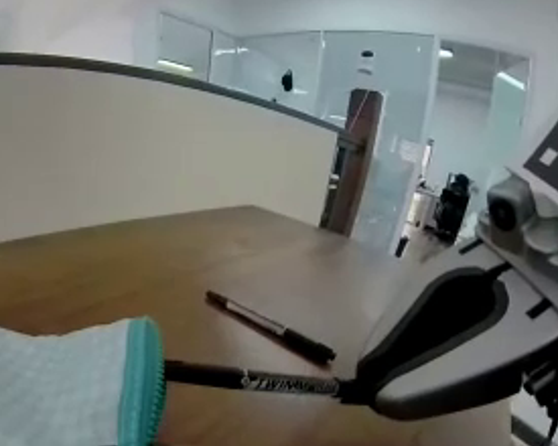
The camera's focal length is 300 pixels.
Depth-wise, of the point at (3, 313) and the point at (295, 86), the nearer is the point at (3, 313).
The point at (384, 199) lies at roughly 384.3 centimetres from the camera.
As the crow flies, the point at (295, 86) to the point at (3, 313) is 444.6 centimetres.
